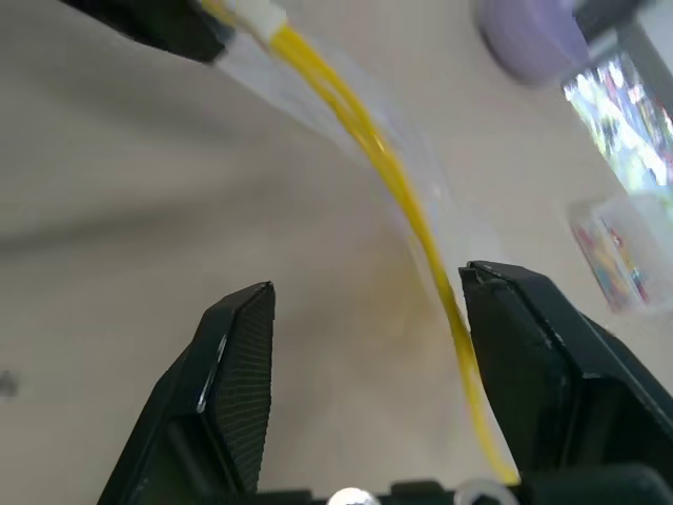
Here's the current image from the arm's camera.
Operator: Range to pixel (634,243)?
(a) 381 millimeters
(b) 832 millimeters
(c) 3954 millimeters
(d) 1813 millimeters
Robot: (a) 381 millimeters
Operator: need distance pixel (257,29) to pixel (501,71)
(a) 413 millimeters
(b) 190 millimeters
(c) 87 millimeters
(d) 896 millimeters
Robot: (a) 413 millimeters
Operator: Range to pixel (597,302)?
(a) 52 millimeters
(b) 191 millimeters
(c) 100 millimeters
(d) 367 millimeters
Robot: (d) 367 millimeters
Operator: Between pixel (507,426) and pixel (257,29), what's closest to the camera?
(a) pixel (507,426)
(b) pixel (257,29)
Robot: (a) pixel (507,426)
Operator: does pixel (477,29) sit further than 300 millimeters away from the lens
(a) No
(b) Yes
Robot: (b) Yes
